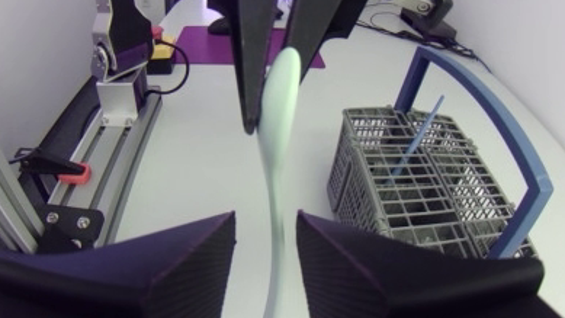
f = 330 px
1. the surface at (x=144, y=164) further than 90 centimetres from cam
No
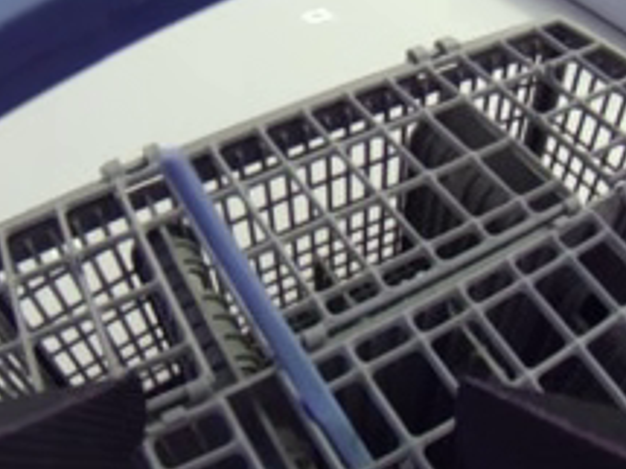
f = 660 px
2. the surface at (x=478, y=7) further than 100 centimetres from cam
No
